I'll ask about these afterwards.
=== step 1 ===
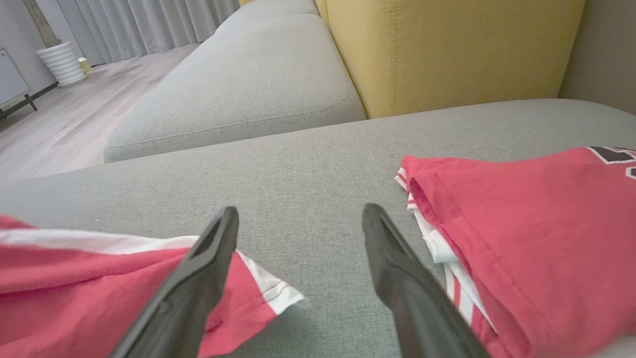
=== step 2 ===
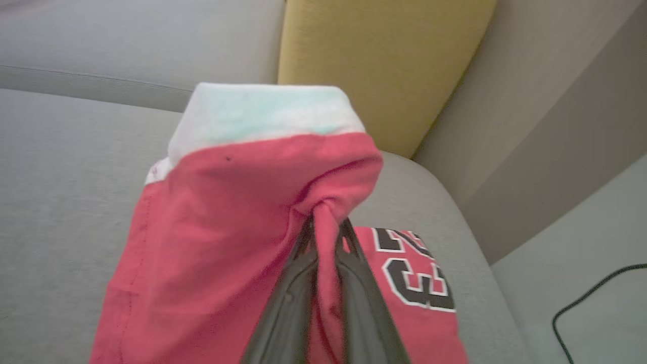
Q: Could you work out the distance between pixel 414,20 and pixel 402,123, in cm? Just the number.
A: 16.3
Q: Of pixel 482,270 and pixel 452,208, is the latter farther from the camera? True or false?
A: True
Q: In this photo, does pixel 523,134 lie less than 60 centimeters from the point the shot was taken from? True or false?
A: True
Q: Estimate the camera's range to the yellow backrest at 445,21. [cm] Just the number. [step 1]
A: 45.5
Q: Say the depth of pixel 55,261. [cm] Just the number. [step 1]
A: 21.6
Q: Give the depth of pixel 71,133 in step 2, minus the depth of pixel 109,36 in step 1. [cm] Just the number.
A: -309.0
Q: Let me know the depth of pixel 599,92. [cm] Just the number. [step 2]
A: 26.7
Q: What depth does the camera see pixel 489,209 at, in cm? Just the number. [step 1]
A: 20.4
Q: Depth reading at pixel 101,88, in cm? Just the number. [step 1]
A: 250.0
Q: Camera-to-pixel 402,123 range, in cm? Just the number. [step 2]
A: 46.2
